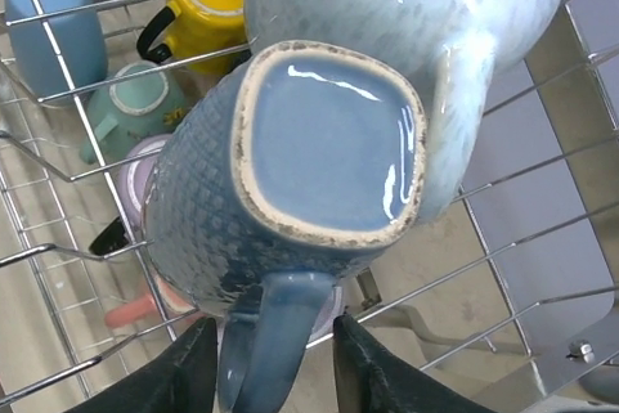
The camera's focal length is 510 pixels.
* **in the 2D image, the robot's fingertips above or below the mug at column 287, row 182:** Below
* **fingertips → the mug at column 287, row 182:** 61 mm
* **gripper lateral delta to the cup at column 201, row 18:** Left: 61 mm
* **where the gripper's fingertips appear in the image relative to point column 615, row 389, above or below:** Above
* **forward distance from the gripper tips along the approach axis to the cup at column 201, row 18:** 335 mm
